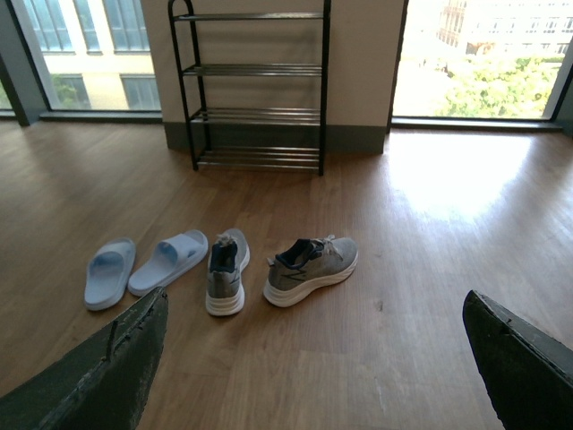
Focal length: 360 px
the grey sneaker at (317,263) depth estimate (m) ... 0.78
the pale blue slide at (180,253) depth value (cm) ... 85
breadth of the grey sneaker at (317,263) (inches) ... 4
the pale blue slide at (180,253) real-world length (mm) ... 220
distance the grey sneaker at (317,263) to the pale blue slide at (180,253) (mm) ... 329
